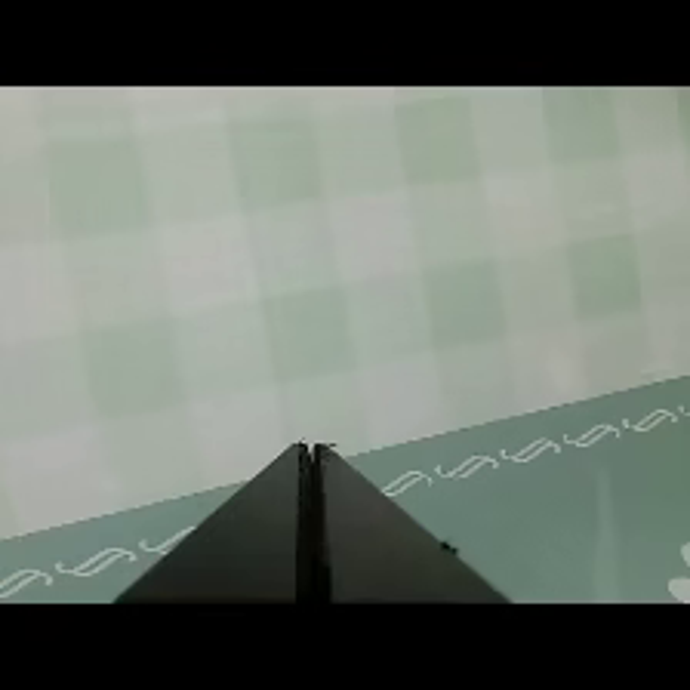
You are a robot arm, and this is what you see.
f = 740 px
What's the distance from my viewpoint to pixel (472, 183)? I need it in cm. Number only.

35.6

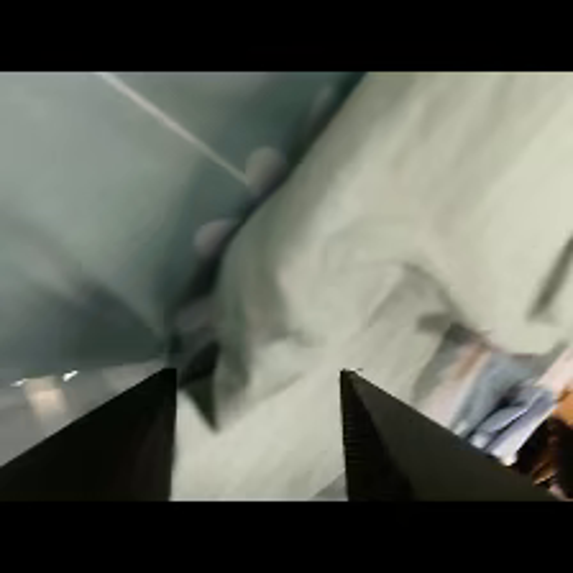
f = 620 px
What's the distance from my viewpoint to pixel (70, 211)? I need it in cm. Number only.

12.3

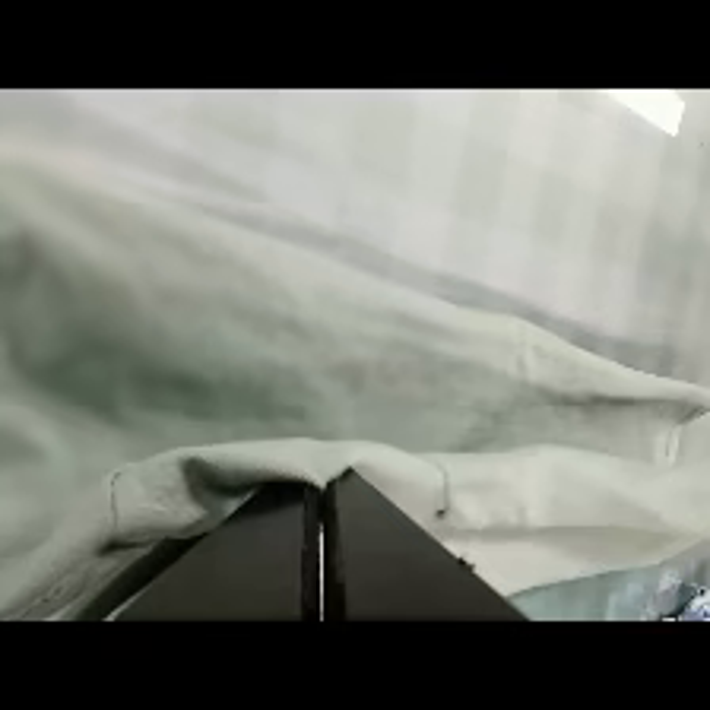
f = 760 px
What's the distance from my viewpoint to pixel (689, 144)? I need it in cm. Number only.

53.3

